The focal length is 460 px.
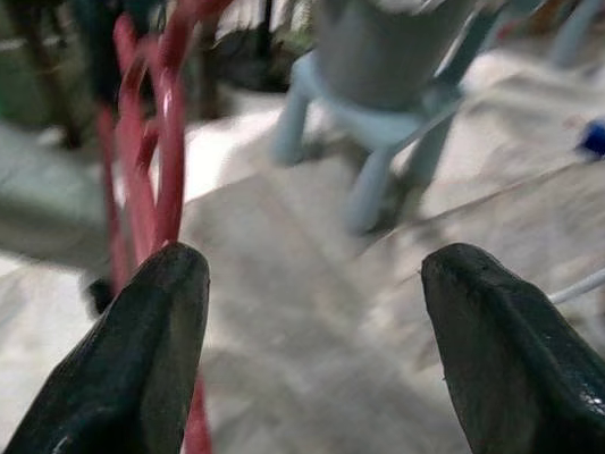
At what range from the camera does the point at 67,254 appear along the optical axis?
1.288ft

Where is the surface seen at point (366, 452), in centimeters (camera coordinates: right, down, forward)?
(11.7, 41.8, 85.1)

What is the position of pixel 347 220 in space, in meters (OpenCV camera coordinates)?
(0.104, -0.013, 1.079)

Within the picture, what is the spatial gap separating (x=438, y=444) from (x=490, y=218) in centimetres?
57.1

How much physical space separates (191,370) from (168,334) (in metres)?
0.019

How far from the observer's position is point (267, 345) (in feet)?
3.033

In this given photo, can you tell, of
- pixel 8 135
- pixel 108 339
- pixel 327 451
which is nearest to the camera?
pixel 108 339

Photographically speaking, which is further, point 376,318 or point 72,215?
point 376,318

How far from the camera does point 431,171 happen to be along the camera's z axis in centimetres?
116.9

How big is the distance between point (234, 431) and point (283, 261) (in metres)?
0.363

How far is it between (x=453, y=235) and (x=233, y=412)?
2.148 feet

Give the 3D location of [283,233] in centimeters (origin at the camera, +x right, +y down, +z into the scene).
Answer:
(-4.6, 1.6, 106.7)

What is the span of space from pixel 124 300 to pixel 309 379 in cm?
87.9

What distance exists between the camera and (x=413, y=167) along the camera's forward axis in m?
1.170

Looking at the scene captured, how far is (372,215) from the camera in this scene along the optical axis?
1.051m

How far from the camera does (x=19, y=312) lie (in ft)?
2.965

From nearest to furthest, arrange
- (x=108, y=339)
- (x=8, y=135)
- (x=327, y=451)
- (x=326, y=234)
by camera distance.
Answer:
(x=108, y=339) → (x=8, y=135) → (x=327, y=451) → (x=326, y=234)

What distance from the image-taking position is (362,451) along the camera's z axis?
851 millimetres

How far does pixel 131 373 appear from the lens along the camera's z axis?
0.058 meters

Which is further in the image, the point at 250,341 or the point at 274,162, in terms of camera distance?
the point at 274,162

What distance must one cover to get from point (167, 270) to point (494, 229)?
1.188 m

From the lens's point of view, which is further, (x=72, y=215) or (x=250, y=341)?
(x=250, y=341)

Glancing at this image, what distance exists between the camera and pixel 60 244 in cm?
37.8
